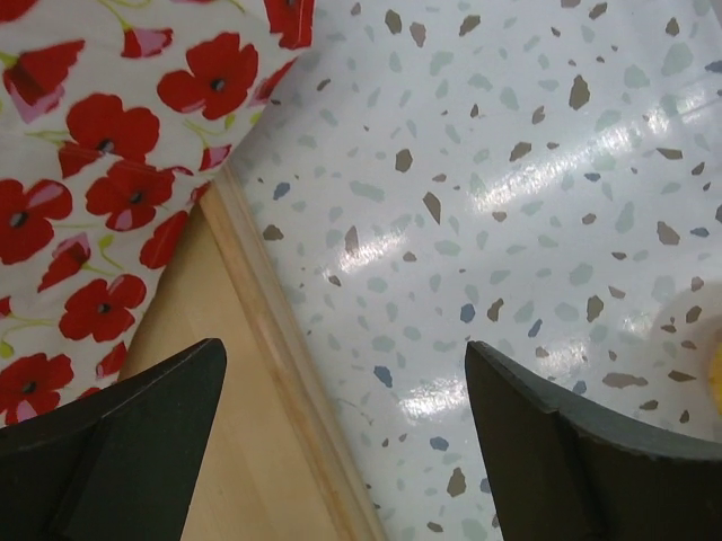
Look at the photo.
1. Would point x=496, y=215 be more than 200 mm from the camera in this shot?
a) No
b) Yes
b
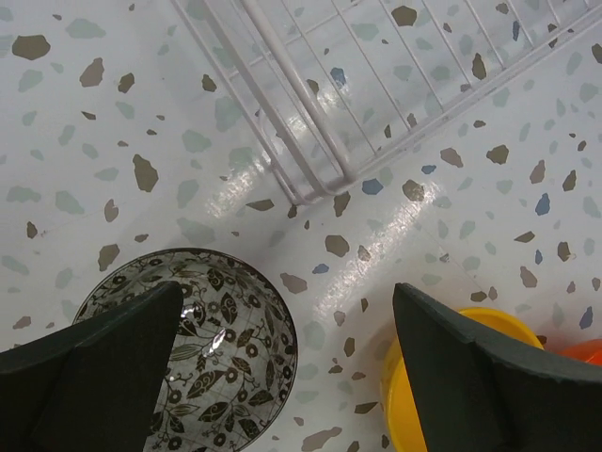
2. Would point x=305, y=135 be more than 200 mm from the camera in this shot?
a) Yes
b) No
a
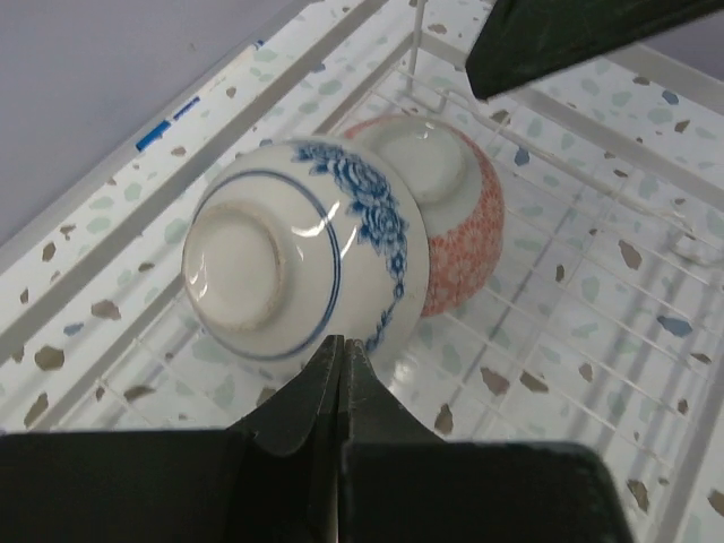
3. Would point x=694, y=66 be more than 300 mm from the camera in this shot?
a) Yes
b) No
a
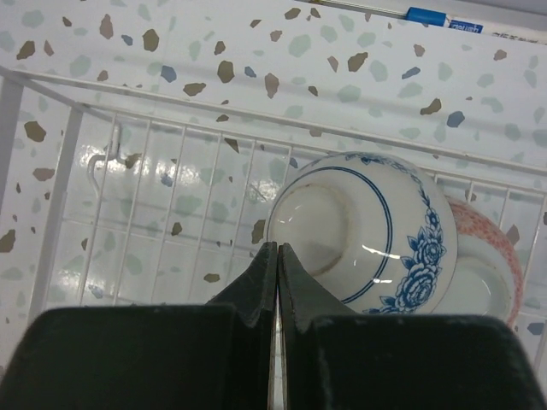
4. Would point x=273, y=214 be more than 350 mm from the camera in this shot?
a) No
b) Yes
a
